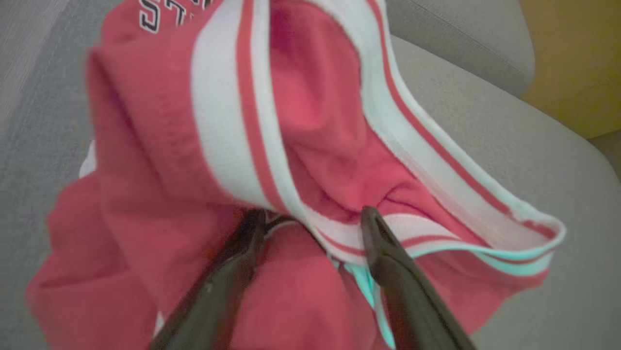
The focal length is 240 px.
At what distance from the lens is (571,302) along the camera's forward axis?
0.330 metres

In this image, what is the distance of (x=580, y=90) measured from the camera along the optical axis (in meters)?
0.502

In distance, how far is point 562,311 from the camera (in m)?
0.314

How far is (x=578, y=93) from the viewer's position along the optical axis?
506 millimetres

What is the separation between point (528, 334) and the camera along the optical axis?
269 mm

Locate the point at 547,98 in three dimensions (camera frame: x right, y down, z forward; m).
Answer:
(0.547, -0.175, 0.540)

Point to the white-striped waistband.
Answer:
[427,160]

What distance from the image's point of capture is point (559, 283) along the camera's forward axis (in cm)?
32.7

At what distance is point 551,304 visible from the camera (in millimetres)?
307

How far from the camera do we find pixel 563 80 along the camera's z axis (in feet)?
1.701
